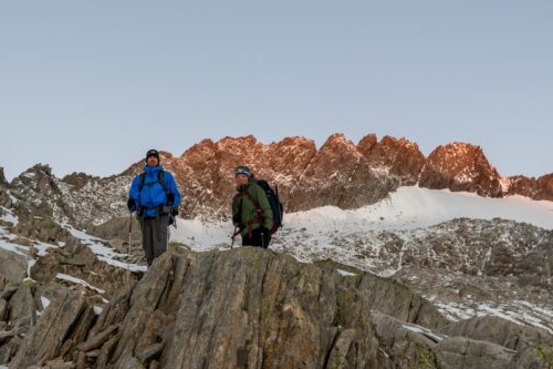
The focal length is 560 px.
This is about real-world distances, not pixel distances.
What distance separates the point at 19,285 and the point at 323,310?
55.8 ft

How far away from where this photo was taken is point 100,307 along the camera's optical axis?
1943 cm

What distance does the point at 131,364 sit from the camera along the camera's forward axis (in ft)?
46.8

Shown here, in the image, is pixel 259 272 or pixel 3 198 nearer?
pixel 259 272

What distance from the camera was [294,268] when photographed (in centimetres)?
1658

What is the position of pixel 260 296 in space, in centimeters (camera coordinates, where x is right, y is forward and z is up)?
(-44, 1545, -306)

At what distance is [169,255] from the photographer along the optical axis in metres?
18.1

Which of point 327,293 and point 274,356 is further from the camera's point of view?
point 327,293

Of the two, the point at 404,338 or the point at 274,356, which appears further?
the point at 404,338

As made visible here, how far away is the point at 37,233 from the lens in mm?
65863

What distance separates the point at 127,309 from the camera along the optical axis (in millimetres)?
17894

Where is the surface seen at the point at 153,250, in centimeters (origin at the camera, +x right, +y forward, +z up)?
(-416, 1902, -224)

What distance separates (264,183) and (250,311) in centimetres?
434

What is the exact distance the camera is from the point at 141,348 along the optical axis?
611 inches

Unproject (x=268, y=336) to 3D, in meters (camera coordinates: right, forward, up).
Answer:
(-0.22, 14.87, -3.99)

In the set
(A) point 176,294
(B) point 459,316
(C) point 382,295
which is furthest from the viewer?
(B) point 459,316

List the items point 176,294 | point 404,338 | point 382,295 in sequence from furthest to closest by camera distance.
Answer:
point 382,295 → point 404,338 → point 176,294

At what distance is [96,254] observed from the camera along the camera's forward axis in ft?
222

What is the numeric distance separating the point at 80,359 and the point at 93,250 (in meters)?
58.3

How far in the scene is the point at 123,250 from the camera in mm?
77456

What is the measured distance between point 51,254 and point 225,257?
47.3 m

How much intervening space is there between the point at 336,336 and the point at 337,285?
2.79m

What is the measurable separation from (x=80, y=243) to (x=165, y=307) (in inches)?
2113
